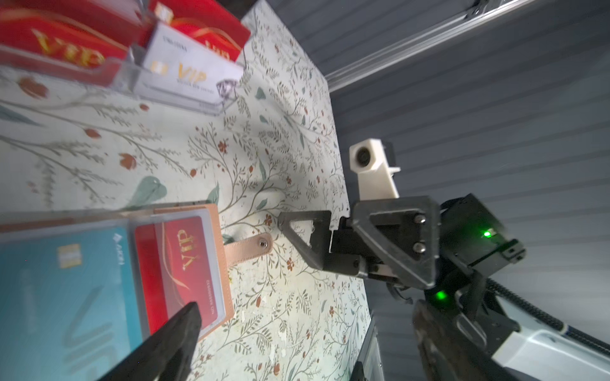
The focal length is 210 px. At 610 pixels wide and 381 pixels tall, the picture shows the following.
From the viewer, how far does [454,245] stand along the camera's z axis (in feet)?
0.753

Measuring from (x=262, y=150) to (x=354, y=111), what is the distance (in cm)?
51.2

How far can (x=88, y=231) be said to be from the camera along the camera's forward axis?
12.2cm

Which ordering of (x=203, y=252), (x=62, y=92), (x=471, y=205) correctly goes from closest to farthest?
(x=62, y=92) < (x=203, y=252) < (x=471, y=205)

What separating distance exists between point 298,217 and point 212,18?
0.183 m

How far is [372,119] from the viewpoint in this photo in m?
0.698

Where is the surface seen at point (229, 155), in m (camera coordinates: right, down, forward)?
(-0.089, -0.039, 0.253)

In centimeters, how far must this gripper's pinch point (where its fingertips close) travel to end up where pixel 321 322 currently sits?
32.2

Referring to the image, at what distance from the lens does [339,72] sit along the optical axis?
0.721m

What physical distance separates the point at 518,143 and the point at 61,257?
2.613 ft

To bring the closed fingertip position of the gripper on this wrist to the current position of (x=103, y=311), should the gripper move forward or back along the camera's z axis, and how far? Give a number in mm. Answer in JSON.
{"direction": "forward", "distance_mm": 27}

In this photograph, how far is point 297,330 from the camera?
11.98 inches

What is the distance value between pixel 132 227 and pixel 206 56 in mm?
139

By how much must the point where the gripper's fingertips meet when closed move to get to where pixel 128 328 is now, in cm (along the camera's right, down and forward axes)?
(-10.6, 2.7, 3.5)

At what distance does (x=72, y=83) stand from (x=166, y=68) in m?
0.058

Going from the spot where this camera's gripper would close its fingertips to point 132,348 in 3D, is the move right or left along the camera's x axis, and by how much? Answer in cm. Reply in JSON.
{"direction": "left", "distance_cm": 10.4}

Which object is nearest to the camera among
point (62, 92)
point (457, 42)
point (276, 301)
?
point (62, 92)

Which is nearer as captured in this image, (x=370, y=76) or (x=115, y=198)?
(x=115, y=198)

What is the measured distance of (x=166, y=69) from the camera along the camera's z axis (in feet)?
0.556

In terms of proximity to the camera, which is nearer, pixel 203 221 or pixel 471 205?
pixel 203 221

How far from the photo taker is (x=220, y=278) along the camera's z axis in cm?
20.0

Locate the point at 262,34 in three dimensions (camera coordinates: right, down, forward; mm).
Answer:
(-74, -257, 376)

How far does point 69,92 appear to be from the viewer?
137mm

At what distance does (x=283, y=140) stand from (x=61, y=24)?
27.6 cm

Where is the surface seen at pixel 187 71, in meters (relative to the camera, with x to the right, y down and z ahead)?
(-0.100, -0.094, 0.181)

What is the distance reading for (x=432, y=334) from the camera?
7.9 cm

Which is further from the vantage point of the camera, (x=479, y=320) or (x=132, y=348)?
(x=479, y=320)
